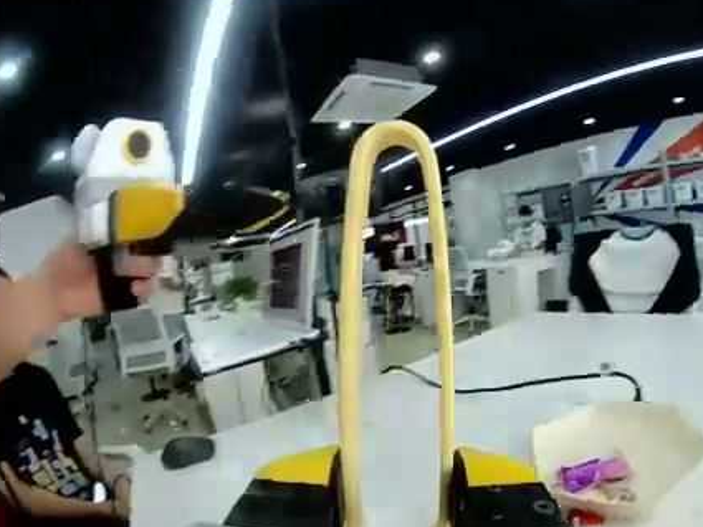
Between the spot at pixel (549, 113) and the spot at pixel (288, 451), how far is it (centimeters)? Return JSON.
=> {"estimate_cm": 527.0}
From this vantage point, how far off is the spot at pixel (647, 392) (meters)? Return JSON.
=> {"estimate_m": 0.357}
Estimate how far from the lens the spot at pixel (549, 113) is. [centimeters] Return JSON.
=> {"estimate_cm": 409.5}
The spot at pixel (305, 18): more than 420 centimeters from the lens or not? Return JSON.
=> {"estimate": false}
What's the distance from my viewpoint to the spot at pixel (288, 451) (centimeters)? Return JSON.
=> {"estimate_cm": 46.6}
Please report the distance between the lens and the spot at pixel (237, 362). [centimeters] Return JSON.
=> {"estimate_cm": 65.2}
